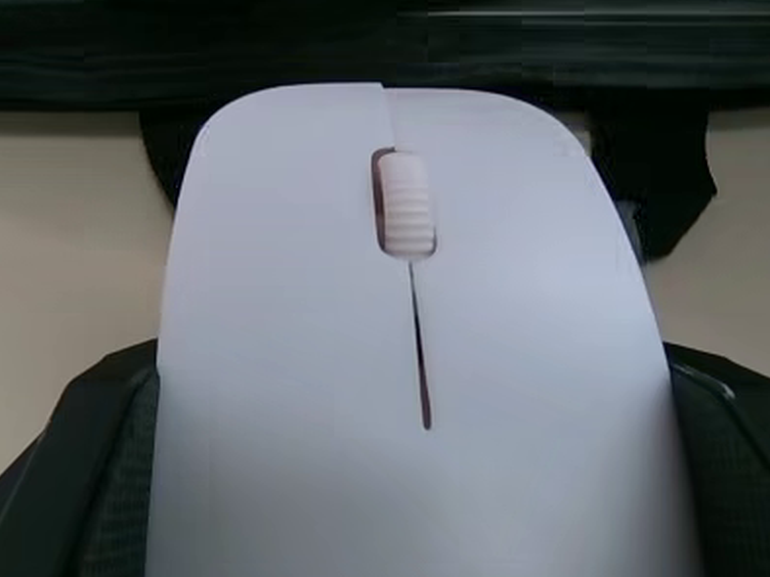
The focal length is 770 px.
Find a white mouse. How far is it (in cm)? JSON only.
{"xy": [423, 534], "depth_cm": 7.0}
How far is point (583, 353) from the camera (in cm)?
7.9
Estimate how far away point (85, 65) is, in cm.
20.1
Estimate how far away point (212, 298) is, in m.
0.082
